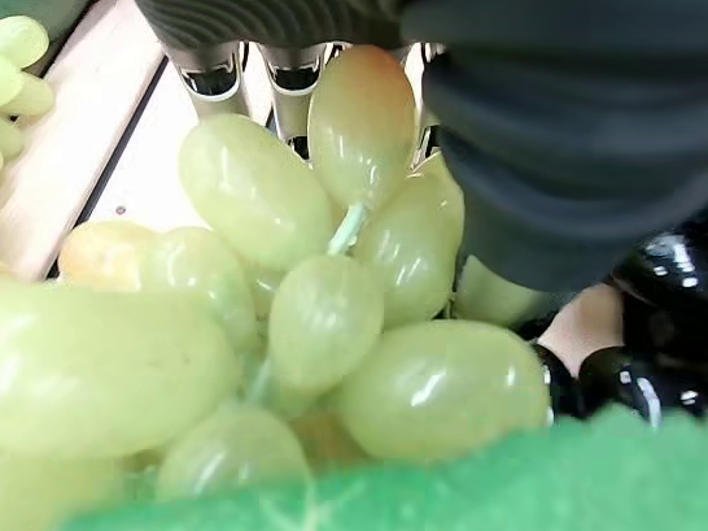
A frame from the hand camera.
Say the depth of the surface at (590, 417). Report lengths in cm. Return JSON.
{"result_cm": 9.7}
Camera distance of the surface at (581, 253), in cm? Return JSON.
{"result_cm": 6.2}
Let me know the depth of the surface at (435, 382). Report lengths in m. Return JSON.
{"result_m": 0.072}
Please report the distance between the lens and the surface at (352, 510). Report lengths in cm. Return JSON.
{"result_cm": 6.2}
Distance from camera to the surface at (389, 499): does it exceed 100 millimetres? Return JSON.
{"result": false}
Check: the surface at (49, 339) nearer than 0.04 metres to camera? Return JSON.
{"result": false}
